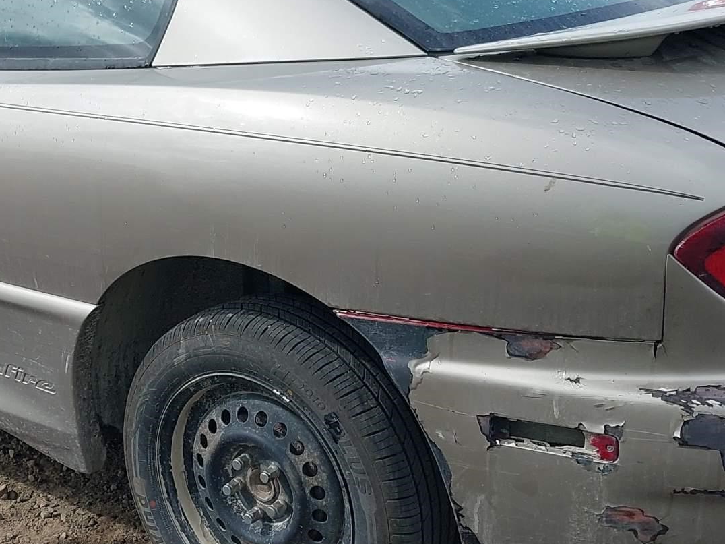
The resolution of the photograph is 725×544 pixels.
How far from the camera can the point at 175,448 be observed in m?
2.57

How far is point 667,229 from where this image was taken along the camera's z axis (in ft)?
6.39

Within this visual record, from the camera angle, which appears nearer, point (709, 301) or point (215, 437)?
point (709, 301)

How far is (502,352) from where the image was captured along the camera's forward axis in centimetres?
207

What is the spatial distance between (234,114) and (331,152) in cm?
23

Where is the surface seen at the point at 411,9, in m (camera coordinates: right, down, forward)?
(0.09, -0.48, 2.35)

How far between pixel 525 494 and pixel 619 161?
559 mm

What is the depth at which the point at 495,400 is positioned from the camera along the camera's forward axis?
208 cm

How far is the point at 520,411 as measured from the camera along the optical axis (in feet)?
6.77

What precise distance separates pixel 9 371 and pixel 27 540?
46cm

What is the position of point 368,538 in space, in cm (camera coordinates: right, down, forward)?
(1, 47, 227)

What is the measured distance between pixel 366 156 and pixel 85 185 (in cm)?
62

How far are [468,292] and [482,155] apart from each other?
0.72 ft

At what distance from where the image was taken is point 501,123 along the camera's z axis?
2061 millimetres

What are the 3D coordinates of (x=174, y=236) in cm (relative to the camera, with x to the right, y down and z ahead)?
(-35, -7, 232)

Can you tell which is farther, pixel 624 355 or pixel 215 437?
pixel 215 437

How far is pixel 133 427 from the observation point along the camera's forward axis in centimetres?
256

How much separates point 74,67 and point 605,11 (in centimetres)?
106

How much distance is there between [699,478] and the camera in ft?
6.61

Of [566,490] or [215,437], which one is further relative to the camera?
[215,437]

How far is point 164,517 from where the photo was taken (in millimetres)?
2612
